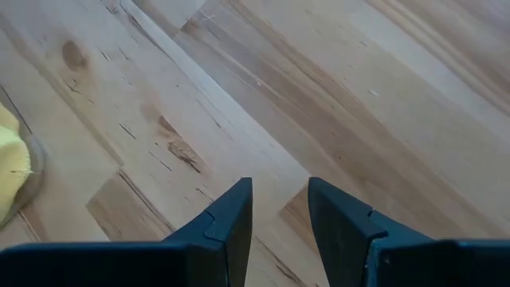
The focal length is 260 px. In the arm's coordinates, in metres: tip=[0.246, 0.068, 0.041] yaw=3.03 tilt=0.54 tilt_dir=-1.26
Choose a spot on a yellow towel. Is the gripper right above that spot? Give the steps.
Yellow towel: pixel (14, 155)
Spot straight below the gripper: (297, 185)
Offset right in the picture ≈ -0.193 m
Offset up in the picture ≈ 0.020 m
Picture right, in the arm's axes = (cos(yaw), sin(yaw)) = (cos(3.03), sin(3.03)) = (-0.994, 0.111)
Picture up, in the arm's axes = (-sin(yaw), cos(yaw)) = (-0.111, -0.994)
Move = offset right × picture right + offset up × picture up = -0.193 × (-0.994, 0.111) + 0.020 × (-0.111, -0.994) = (0.190, -0.041) m
Target = tip + move = (0.246, 0.068) + (0.190, -0.041) = (0.436, 0.027) m
Distance to move = √(0.190² + (-0.041)²) = 0.194 m
Lined up (within 0.02 m)? 0.194 ≥ 0.02, so no
